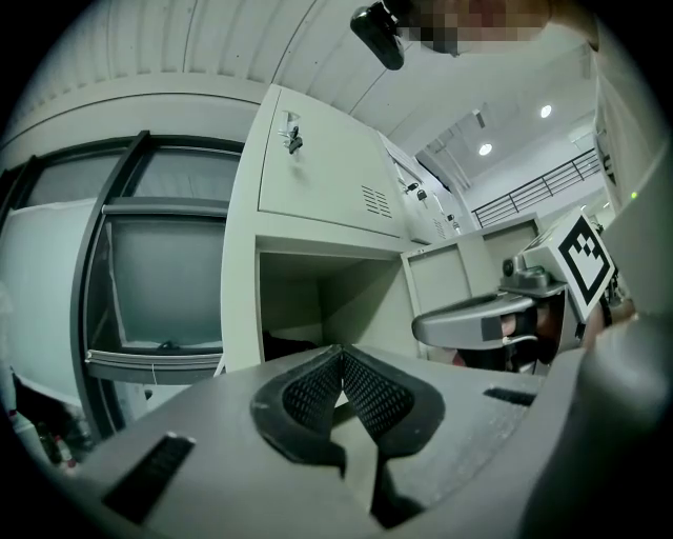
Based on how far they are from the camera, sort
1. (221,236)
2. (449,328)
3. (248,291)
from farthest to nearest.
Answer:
(221,236)
(248,291)
(449,328)

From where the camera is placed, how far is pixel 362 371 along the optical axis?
0.255ft

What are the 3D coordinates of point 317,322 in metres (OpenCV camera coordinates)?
(-0.076, 0.205, 0.578)

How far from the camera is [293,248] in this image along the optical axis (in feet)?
0.626

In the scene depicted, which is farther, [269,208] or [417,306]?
[417,306]

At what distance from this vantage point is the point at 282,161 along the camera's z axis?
0.199 meters

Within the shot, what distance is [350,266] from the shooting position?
449mm

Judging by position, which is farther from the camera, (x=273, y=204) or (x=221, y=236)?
(x=221, y=236)

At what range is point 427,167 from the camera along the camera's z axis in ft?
12.319

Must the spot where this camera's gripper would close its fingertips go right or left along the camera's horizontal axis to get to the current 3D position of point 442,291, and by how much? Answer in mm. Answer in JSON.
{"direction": "right", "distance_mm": 173}

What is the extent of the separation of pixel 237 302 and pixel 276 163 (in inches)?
7.44

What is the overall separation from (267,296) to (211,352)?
1.866 feet

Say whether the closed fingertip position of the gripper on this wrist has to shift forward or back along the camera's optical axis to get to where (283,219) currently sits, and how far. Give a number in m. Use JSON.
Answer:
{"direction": "forward", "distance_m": 0.066}

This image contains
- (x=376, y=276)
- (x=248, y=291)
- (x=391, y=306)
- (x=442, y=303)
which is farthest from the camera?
(x=376, y=276)

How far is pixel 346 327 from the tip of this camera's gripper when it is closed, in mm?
370

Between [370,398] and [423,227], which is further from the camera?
[423,227]

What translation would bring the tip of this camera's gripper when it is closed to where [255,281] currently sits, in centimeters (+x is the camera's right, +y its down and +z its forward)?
(-8.6, -4.1, 3.1)

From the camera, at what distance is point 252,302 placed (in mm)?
133

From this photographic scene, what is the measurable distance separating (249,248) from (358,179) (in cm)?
23.9

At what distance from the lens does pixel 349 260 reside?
0.399 m

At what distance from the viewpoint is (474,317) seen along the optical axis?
0.097m

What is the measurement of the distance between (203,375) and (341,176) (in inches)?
37.65

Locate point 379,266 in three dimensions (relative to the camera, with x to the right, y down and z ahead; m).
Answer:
(0.096, -0.003, 0.359)

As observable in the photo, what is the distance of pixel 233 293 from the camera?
4.99 inches

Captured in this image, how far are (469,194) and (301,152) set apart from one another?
6620 mm

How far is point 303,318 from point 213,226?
76.8 centimetres

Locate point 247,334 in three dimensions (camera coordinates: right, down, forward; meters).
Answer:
(-0.078, 0.058, 0.123)
